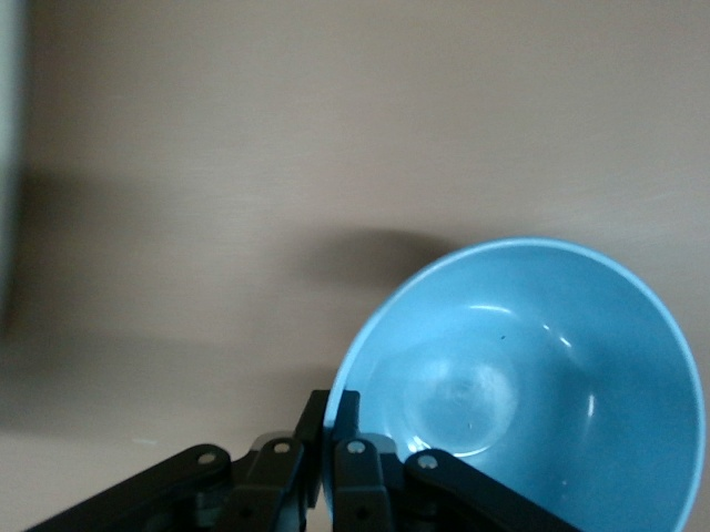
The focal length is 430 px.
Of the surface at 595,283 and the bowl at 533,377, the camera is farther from the bowl at 533,377.
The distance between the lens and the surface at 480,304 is 7.0 in.
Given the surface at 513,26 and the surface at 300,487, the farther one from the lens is the surface at 513,26.
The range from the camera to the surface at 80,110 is 7.6 in.
